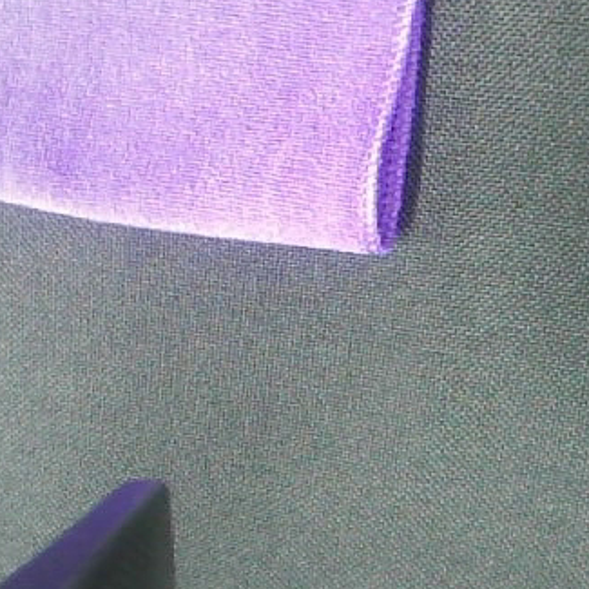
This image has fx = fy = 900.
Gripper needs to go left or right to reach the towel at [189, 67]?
For the towel at [189, 67], it's left.
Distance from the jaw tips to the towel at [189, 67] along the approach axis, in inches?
6.2 in.
